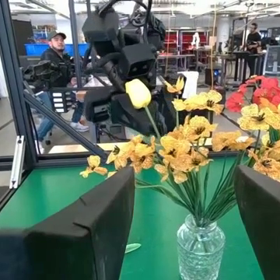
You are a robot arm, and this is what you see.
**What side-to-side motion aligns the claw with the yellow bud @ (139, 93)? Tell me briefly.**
3.9 centimeters to the left, more or less.

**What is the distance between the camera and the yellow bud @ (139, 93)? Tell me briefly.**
The yellow bud @ (139, 93) sits about 39.6 centimeters away.

